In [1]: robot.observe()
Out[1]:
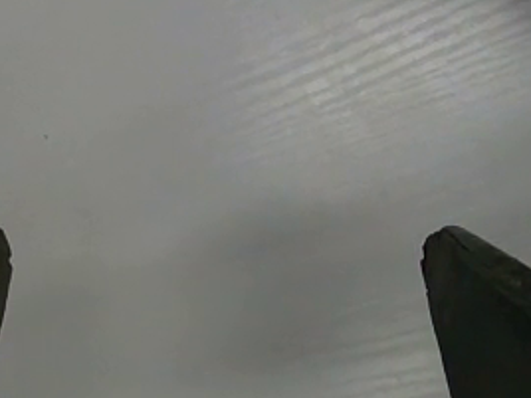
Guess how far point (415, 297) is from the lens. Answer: Roughly 22.4 cm.
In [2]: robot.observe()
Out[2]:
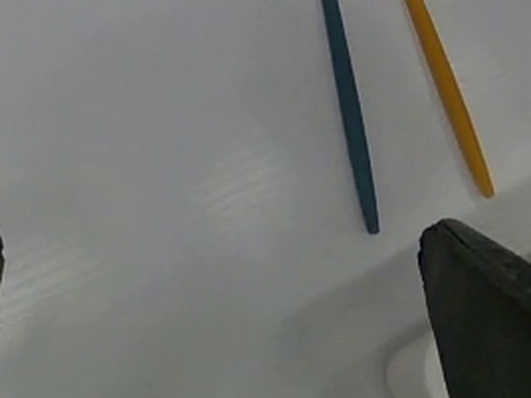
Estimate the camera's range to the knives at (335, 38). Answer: Its depth is about 33.4 cm.
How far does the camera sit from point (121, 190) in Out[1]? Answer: Roughly 24.7 cm from the viewpoint.
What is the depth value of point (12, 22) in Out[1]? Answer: The depth is 25.2 cm.
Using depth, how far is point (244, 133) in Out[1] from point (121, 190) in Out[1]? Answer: About 4.5 cm, straight-line.
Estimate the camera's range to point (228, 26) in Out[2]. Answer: Approximately 32.5 cm.
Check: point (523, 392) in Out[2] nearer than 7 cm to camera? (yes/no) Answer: no
